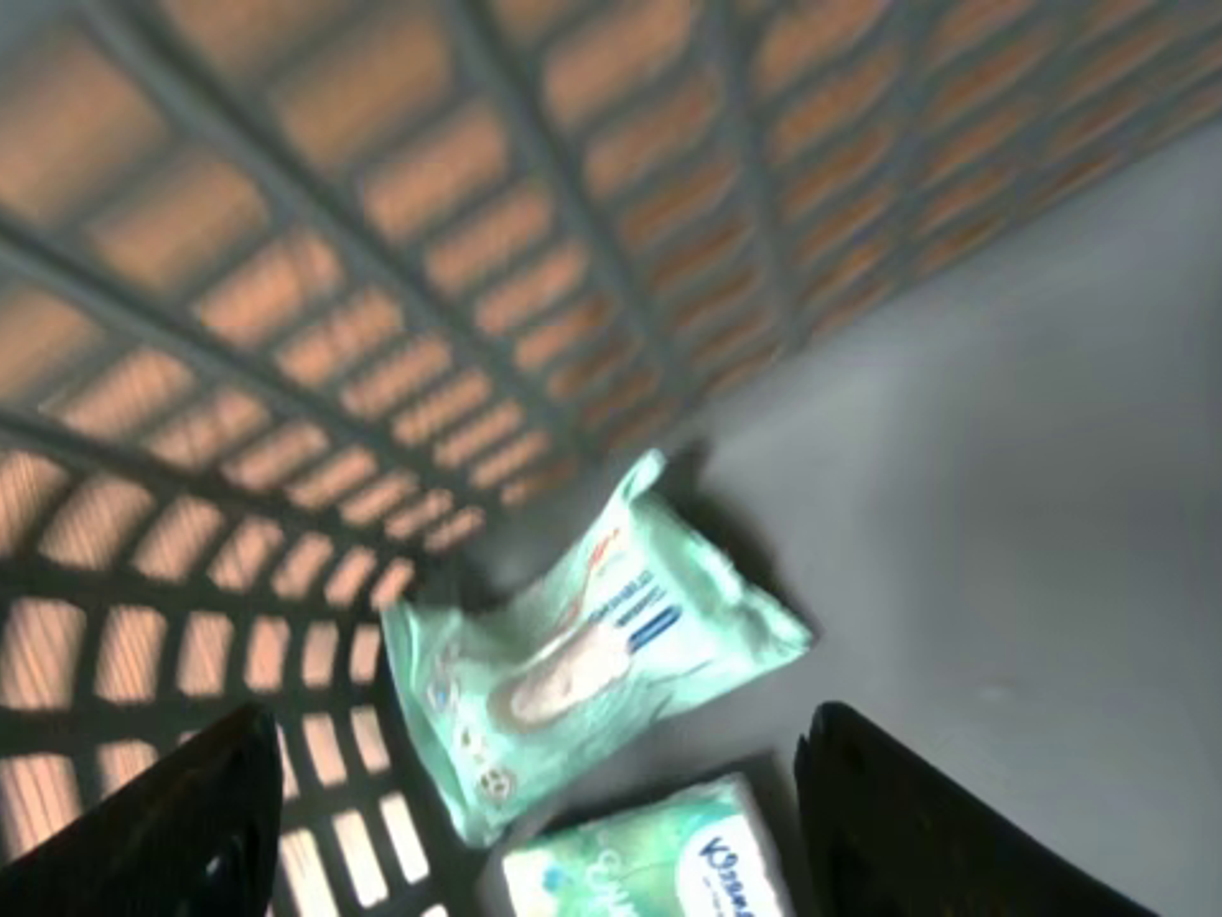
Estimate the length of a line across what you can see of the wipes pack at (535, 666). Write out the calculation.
Actual size ≈ 11.2 cm
Opposite edges: (412, 742), (721, 554)
Apparent size = √((721 - 412)² + (742 - 554)²) = 362 px
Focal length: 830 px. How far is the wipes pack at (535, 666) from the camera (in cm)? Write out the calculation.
Depth = focal length · actual size / apparent size = 830 · 11.2 / 362 = 25.7 cm
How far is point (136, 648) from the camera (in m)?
0.198
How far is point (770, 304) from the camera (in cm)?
23.0
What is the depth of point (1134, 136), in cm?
22.9
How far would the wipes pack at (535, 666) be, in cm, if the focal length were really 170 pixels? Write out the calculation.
Depth = focal length · actual size / apparent size = 170 · 11.2 / 362 = 5.3 cm
